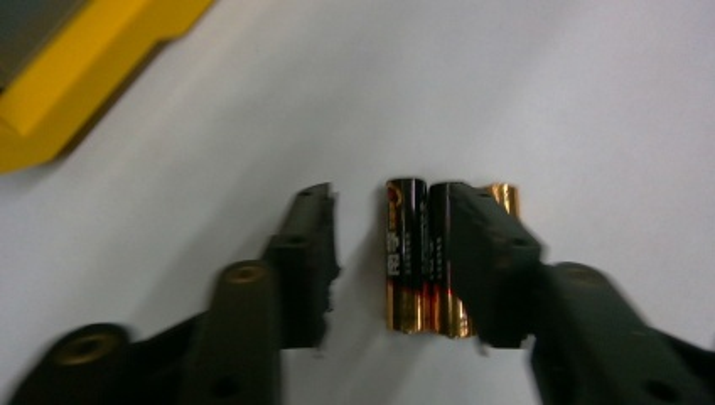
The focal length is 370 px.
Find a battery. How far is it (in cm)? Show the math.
Position in the image: (405, 235)
Edge pixels: (408, 179), (408, 333)
Size in the image = 333 - 179 = 154 px
True size ≈ 4.9 cm
Distance from the camera = focal length × true size / size in the image = 370 × 4.9 / 154 = 11.8 cm
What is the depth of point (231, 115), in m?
0.140
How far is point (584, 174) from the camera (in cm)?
13.3
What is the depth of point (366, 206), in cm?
13.3
